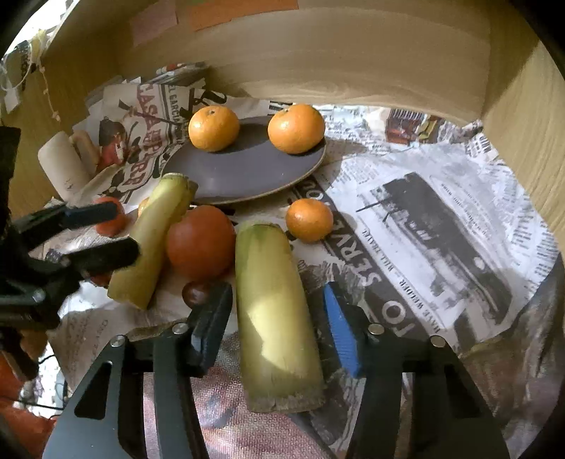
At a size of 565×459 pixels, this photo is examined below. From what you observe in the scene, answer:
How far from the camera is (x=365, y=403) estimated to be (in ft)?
0.14

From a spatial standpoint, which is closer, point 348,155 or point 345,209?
point 345,209

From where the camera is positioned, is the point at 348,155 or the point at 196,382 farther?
the point at 348,155

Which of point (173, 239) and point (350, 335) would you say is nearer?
point (350, 335)

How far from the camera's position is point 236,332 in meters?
0.12

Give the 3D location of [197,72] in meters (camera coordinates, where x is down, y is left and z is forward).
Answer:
(-0.296, 0.144, 0.300)

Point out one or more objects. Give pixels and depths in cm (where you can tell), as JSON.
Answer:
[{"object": "big tomato", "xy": [201, 242], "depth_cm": 12.5}, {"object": "wooden side panel", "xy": [530, 124]}, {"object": "dark round plate", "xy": [244, 170], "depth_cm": 23.3}, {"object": "wooden shelf wall", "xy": [318, 64], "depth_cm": 26.8}, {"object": "white roll", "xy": [62, 166]}]

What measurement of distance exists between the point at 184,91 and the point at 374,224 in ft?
1.11

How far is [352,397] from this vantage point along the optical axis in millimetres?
83

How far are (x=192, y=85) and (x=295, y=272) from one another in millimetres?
385

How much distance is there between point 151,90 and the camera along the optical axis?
25.7 centimetres

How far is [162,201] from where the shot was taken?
0.14m

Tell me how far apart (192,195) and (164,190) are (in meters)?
0.02

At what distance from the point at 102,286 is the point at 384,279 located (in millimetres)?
234

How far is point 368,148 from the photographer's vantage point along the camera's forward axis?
260 millimetres

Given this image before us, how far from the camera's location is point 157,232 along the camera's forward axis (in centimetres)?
13.7

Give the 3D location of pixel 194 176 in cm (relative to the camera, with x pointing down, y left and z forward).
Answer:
(-6.8, 9.6, 23.7)

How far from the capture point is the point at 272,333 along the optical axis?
0.294 ft
